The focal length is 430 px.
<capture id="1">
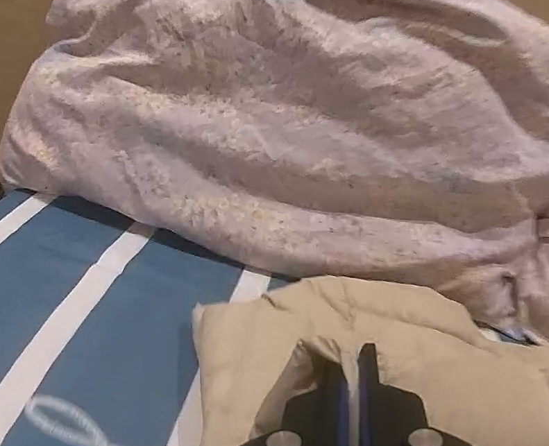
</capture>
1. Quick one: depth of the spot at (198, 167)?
417 mm from the camera.
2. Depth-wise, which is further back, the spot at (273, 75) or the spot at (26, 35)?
The spot at (26, 35) is the more distant one.
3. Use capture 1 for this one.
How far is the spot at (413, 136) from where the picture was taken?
Depth: 385 mm.
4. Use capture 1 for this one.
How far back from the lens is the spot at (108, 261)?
Depth: 387 mm.
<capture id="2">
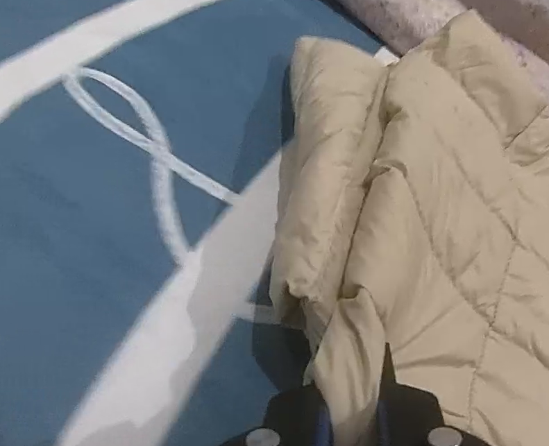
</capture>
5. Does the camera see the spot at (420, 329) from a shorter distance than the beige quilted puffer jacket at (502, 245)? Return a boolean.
True
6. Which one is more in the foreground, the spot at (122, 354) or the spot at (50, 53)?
The spot at (122, 354) is nearer.
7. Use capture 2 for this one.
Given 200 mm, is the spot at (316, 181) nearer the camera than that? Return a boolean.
True
